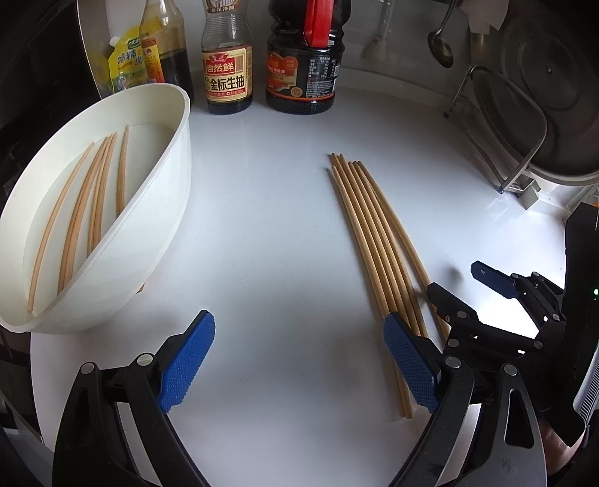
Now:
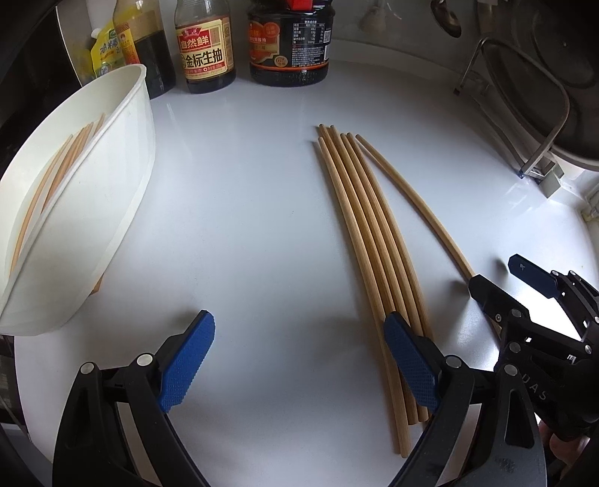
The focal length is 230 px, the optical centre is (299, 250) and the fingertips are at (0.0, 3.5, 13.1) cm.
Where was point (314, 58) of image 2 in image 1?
[325, 90]
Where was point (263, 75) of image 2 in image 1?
[278, 102]
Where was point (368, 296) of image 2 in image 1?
[374, 297]
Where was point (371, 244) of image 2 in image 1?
[377, 256]
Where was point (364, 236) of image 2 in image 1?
[371, 250]
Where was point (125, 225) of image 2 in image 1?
[173, 232]
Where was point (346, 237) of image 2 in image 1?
[358, 252]
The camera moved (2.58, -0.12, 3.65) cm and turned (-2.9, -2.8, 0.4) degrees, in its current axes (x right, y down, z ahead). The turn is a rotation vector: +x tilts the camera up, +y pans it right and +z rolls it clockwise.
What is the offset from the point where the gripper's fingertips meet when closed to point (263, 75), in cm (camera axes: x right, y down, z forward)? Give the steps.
Match in image 1: (278, 102)
Lens distortion: too large to triangulate
Depth ≈ 21.3 cm
Right of the camera ≈ -4.3 cm
Down from the camera ≈ -20.7 cm
From the fingertips = (right, down, depth) − fingertips = (-4.3, -20.7, 21.3) − (0.0, 3.5, 13.1) = (-4.3, -24.2, 8.2) cm
Would the fingertips close on that exact spot? no
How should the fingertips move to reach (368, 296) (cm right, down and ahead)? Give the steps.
Match in image 1: (374, 297)
Lens distortion: too large to triangulate
Depth ≈ 12.8 cm
Right of the camera ≈ 4.0 cm
Down from the camera ≈ 2.7 cm
From the fingertips = (right, down, depth) − fingertips = (4.0, 2.7, 12.8) − (0.0, 3.5, 13.1) = (4.0, -0.8, -0.3) cm
Would the fingertips close on that exact spot? maybe
